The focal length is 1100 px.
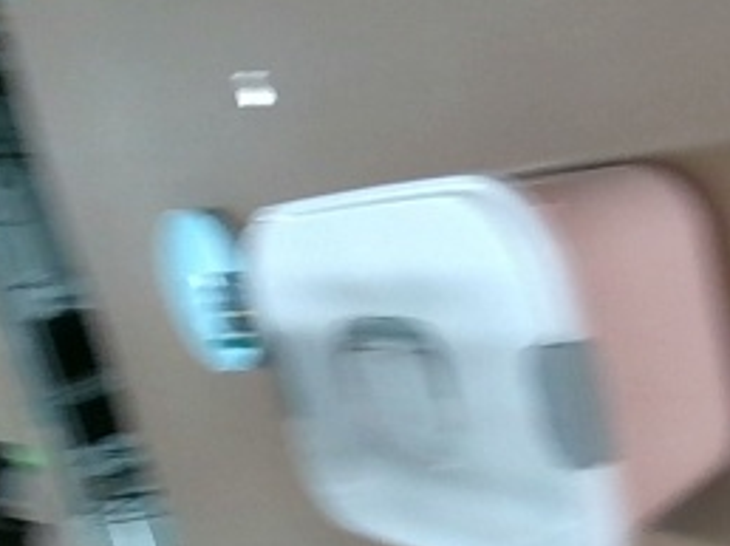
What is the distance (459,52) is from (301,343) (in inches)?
9.09

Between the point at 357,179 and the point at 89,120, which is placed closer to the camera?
the point at 357,179

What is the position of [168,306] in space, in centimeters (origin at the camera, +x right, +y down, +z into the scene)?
(-24.5, 4.6, 143.7)

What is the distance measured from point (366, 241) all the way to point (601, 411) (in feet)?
0.603

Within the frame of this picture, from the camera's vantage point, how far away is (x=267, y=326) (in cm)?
79.8

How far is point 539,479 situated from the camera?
572mm

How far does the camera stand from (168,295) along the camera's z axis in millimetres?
1426

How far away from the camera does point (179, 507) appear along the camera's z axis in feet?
5.451

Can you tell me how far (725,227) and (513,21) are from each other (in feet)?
0.678

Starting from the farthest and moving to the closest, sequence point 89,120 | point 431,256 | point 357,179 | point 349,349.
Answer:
1. point 89,120
2. point 357,179
3. point 349,349
4. point 431,256

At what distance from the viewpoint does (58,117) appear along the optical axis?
5.147ft

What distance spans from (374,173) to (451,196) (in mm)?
359

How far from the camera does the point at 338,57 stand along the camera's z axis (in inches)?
36.12

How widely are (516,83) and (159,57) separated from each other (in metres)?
0.585

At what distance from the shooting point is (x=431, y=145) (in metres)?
0.839

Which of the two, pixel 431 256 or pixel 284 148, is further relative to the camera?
pixel 284 148

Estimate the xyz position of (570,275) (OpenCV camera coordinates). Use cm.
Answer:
(10.1, 0.2, 53.4)

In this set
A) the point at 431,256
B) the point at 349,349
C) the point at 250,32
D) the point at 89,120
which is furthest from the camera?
the point at 89,120

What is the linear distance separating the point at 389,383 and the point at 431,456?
53 mm

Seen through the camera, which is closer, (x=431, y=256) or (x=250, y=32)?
(x=431, y=256)

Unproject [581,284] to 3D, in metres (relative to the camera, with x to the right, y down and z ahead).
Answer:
(0.108, 0.006, 0.538)

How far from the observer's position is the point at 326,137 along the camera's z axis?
3.175 ft

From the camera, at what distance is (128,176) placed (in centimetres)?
140.7
